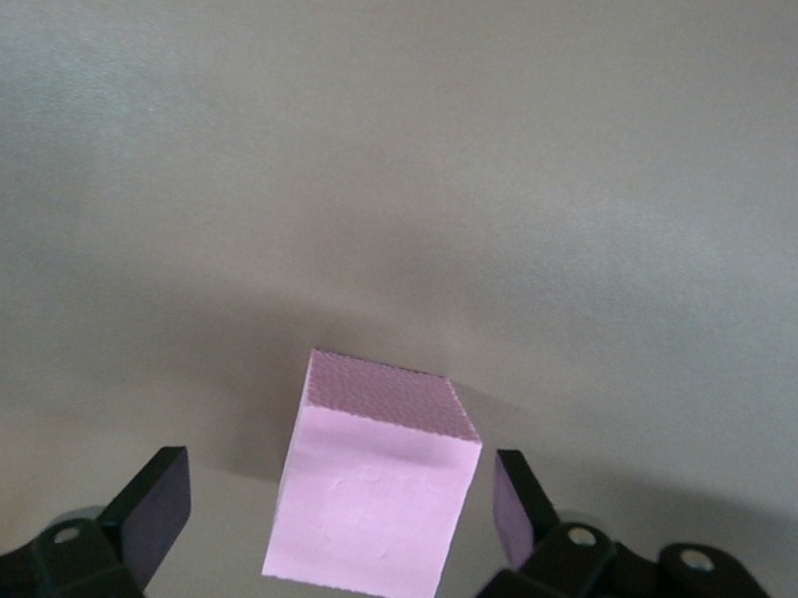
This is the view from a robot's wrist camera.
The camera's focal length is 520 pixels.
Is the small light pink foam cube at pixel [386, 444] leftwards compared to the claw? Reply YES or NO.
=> NO
